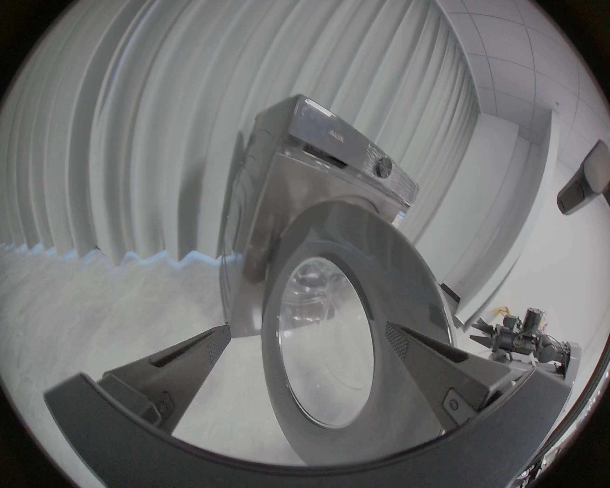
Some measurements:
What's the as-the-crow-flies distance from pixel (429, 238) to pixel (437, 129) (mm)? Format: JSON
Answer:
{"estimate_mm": 1593}
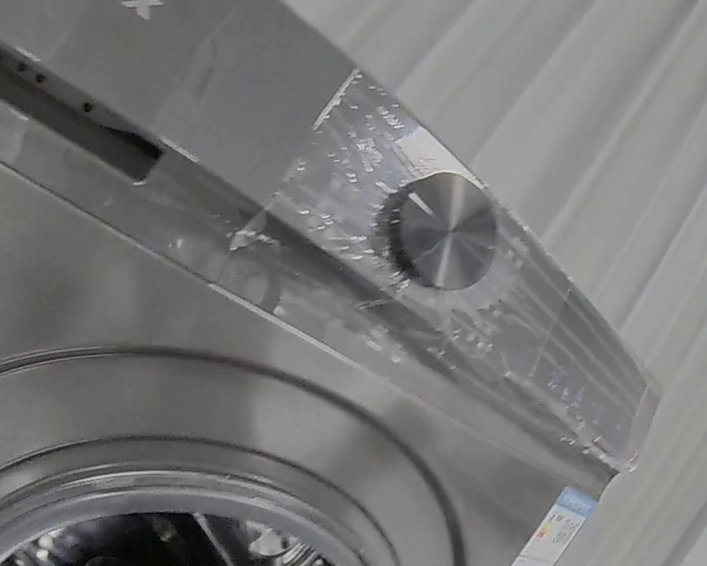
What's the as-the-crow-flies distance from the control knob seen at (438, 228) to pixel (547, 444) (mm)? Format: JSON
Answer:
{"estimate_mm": 196}
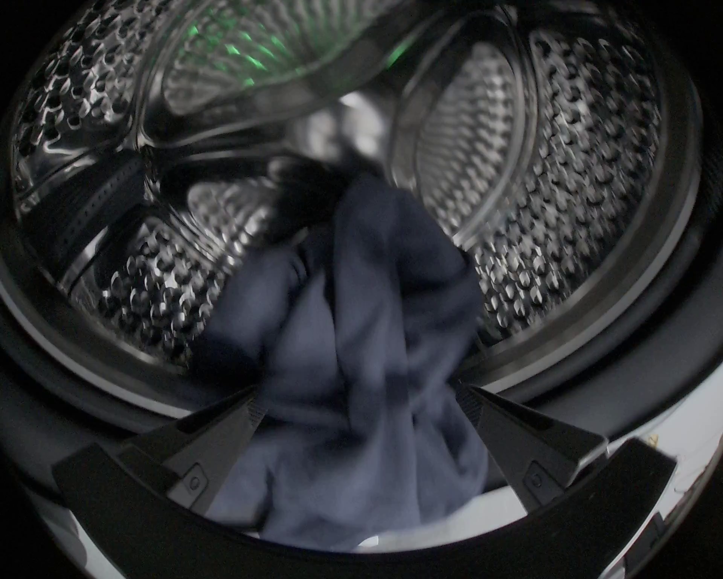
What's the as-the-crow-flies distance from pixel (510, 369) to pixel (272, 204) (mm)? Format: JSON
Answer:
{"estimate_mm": 291}
